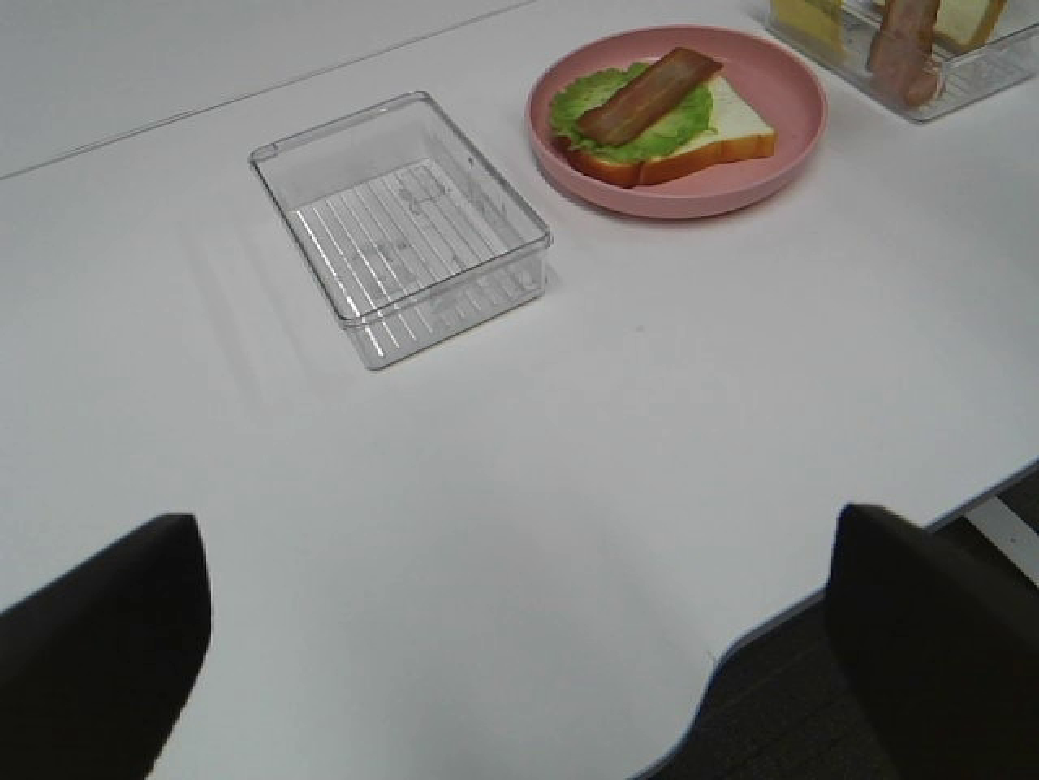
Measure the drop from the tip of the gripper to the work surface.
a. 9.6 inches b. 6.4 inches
a
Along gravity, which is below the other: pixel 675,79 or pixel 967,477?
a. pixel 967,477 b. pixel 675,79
a
